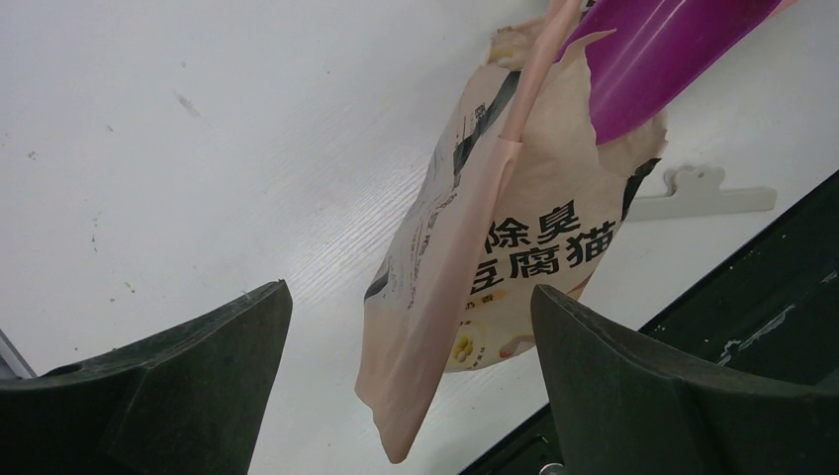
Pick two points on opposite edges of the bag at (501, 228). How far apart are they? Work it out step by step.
Actual span ~ 15.3 cm
Edges: (382, 442), (589, 73)
Apparent span = sqrt((589 - 382)**2 + (442 - 73)**2) = 423 px
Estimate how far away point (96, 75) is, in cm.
39.9
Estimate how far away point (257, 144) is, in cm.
39.8
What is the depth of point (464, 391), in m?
0.40
